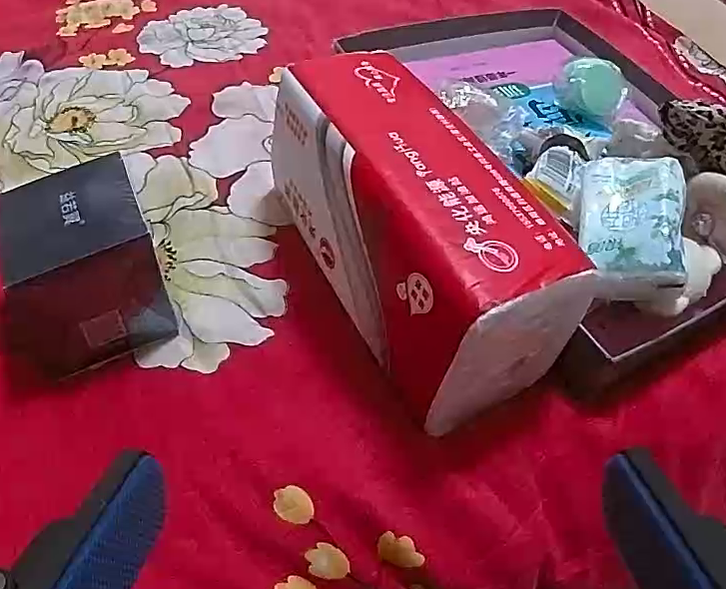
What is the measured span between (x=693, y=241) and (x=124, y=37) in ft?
1.543

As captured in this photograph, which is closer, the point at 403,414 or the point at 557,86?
the point at 403,414

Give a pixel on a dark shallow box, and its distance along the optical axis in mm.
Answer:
(685, 328), 282 mm

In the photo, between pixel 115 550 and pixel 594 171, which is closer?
pixel 115 550

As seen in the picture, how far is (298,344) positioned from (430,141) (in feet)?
0.388

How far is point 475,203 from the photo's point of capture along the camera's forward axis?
24.9cm

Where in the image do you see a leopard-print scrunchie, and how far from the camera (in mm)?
[715, 134], 300 mm

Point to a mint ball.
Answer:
[590, 84]

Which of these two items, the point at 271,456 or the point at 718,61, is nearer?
the point at 271,456

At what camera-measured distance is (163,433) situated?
26.9cm

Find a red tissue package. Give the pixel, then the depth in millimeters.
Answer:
(425,209), 242 millimeters

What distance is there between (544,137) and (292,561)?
283 millimetres

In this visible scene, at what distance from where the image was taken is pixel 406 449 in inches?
10.49

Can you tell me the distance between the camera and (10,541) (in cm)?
22.7

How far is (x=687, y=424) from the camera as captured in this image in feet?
0.935

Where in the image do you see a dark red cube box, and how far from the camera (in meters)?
[81,259], 0.252 meters

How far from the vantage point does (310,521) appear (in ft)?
0.791

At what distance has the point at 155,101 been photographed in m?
0.417

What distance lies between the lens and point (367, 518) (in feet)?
0.804

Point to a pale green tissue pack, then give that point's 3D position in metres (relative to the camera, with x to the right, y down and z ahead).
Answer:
(630, 209), at (0.132, -0.042, 0.281)

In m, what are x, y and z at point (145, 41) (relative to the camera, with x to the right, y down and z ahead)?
(-0.188, -0.215, 0.471)

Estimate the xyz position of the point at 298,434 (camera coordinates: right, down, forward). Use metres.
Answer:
(-0.029, 0.063, 0.269)

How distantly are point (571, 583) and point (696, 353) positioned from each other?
14.3cm
